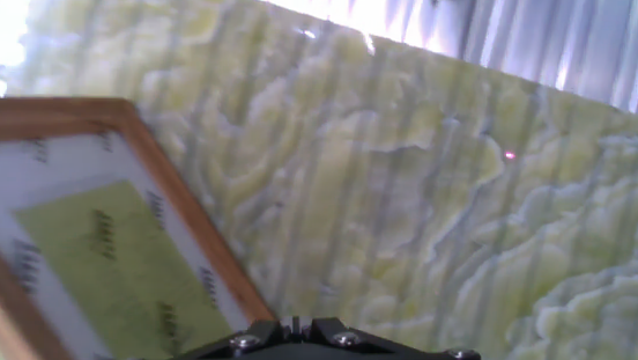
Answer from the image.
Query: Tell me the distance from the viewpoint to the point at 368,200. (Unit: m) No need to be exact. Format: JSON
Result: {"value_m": 0.52}
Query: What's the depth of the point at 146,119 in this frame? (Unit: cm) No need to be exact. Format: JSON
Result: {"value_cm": 50}
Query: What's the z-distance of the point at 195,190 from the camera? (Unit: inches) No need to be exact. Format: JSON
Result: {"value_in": 20}
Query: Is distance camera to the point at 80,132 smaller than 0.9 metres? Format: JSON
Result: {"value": true}
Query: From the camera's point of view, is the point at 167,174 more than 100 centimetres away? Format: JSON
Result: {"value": false}
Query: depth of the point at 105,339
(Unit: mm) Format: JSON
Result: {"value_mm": 315}
